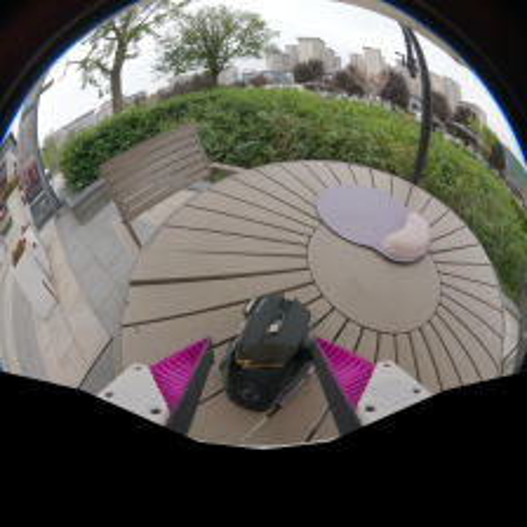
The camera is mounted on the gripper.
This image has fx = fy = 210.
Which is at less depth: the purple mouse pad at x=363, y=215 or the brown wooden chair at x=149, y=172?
The purple mouse pad.
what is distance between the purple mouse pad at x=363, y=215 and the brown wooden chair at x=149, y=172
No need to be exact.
~32 inches.
